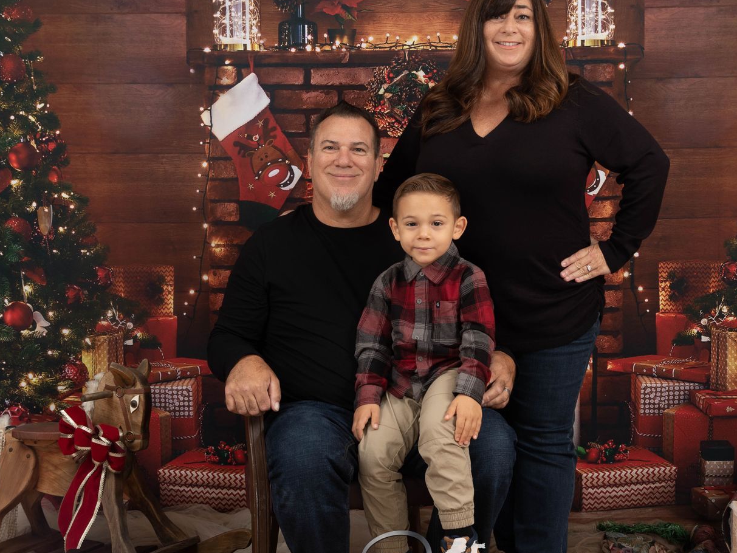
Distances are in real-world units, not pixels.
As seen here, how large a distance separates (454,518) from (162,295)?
1746 mm

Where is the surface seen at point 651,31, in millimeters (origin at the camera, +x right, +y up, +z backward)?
(1072, 928, -3103)

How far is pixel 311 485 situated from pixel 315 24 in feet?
6.27

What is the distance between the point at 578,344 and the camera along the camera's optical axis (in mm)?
2062

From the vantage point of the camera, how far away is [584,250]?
2.02 metres

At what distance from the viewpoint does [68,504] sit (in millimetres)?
2259

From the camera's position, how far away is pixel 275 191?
10.3 feet

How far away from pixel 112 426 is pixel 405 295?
929 millimetres

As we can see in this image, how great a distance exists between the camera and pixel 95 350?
3.12 metres

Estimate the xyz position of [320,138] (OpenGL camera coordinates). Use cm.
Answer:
(-12, 36, -215)

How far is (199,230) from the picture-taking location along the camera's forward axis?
3.22 metres

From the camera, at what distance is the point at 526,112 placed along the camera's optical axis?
198cm

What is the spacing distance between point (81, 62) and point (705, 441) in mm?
2716

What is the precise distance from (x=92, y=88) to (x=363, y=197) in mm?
1516

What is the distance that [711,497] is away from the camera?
2757 mm

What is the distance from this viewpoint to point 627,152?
6.67ft

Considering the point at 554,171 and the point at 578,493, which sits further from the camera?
the point at 578,493

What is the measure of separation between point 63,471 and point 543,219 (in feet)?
4.98

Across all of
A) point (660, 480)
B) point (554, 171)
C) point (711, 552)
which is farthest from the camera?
point (660, 480)

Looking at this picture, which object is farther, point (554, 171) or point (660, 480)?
point (660, 480)

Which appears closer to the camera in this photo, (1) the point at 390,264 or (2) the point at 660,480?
(1) the point at 390,264

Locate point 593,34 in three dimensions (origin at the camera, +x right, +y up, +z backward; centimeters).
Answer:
(85, 91, -308)

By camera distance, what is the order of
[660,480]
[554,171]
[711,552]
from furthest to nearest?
[660,480] > [711,552] > [554,171]
